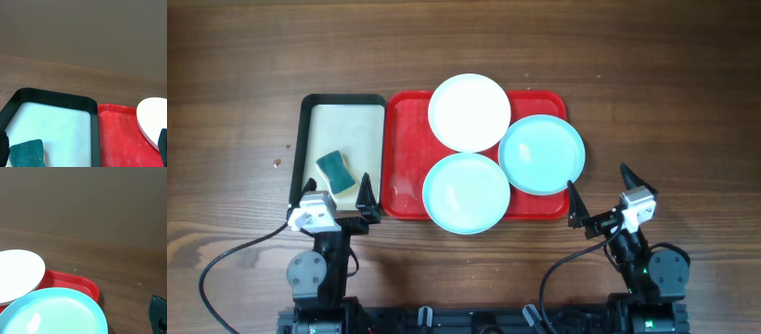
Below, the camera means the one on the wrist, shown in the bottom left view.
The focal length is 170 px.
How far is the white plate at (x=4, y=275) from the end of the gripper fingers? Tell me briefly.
36.6cm in a straight line.
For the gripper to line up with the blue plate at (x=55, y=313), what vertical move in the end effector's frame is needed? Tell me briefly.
Target offset 17.7cm down.
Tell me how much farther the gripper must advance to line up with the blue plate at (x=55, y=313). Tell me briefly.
Roughly 15.0cm.
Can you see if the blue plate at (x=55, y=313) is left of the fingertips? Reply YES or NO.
YES
